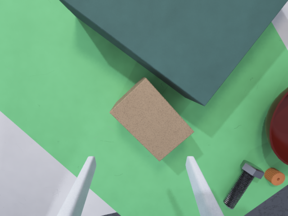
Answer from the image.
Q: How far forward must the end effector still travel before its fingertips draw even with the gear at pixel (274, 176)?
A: 0.100 meters
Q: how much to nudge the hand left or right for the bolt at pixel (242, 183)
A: right: 0.182 meters
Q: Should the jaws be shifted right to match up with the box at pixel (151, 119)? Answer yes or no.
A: yes
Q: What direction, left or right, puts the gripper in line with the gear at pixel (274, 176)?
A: right
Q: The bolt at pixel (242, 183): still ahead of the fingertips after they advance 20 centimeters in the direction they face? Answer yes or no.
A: no
